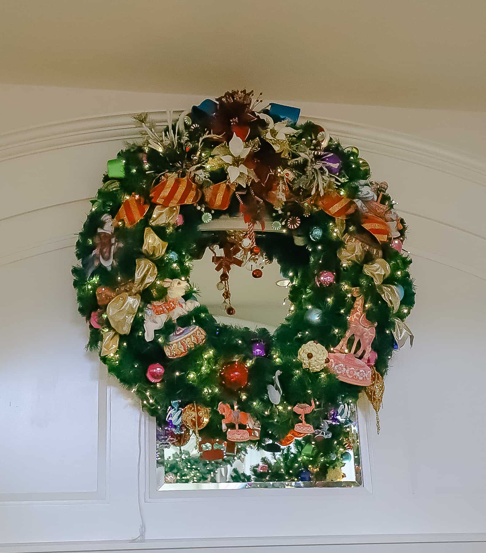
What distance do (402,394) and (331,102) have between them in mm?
1138

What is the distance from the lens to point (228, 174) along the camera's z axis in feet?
5.74

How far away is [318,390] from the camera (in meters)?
1.62

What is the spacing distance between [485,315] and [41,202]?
167 cm

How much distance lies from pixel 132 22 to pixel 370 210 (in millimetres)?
965

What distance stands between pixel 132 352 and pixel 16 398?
1.45ft

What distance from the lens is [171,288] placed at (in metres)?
1.67

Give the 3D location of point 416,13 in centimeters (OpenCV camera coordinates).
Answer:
(54, -81, 166)

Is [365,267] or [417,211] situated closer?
[365,267]

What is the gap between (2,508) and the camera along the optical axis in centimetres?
162

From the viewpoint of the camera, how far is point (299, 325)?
169 centimetres

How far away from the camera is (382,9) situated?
5.38ft

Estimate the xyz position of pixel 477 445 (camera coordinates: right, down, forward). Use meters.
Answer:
(0.82, 0.59, 1.87)

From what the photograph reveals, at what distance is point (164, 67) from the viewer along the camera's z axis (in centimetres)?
187

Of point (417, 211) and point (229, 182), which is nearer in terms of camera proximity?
point (229, 182)

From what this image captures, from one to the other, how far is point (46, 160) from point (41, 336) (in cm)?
63

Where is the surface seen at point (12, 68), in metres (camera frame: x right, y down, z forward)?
(-0.80, -0.72, 1.86)

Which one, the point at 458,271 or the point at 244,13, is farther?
the point at 458,271

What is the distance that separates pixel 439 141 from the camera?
2.12 meters

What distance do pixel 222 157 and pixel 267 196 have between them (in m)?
0.20

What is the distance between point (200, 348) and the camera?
1.61 m
